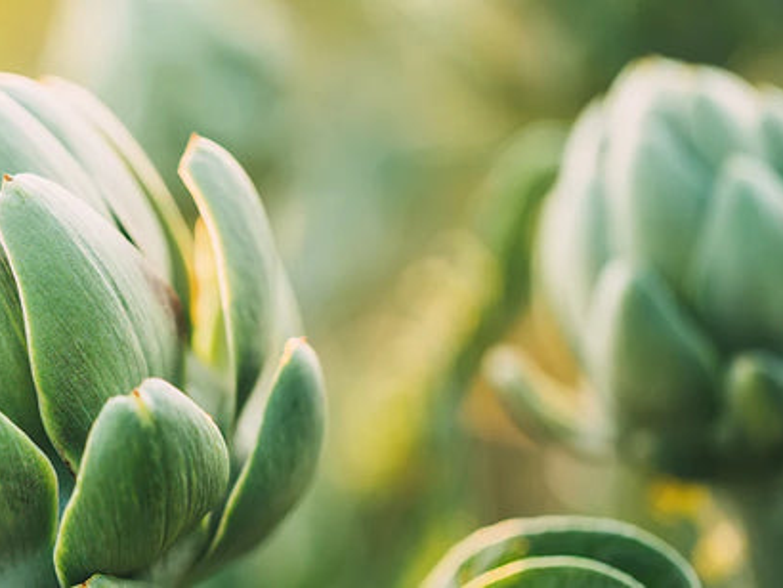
Q: Which is more close to camera, the green artichoke at x=715, y=277 or the silvery green leaf at x=81, y=308?
A: the silvery green leaf
Q: Not the pixel distance, the real one: how far is the green artichoke at x=715, y=277 from the silvery green leaf at x=81, y=308 in cm?
A: 14.5 centimetres
Q: depth from camera for pixel x=745, y=201
Answer in cm.
A: 48.7 centimetres
Q: What distance separates pixel x=621, y=384 from the camera in cm?
A: 49.7 centimetres
Q: What's the distance from my viewpoint to pixel x=736, y=298 in cm?
A: 48.8 centimetres
Q: Next, the distance between pixel x=745, y=201 and pixel x=743, y=226. Answer in cm.
A: 0.5 centimetres
